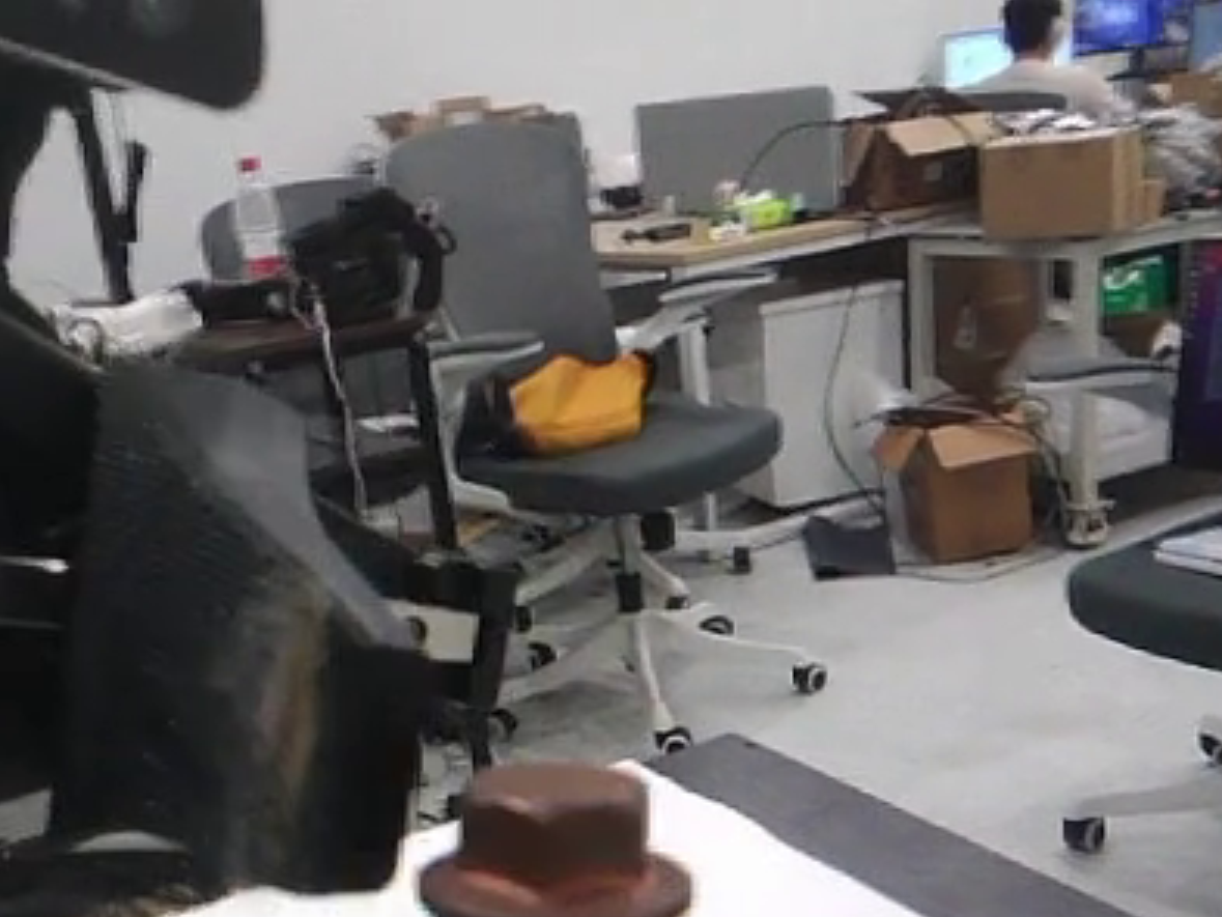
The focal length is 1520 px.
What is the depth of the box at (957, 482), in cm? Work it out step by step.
Actual size ≈ 31.1 cm
Edges: (951, 421), (966, 556)
Apparent size = √((966 - 951)² + (556 - 421)²) = 136 px
Depth = focal length × actual size / apparent size = 1520 × 31.1 / 136 = 347.6 cm
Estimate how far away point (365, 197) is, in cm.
208.2
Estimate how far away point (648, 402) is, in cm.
297.6
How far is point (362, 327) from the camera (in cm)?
210.1
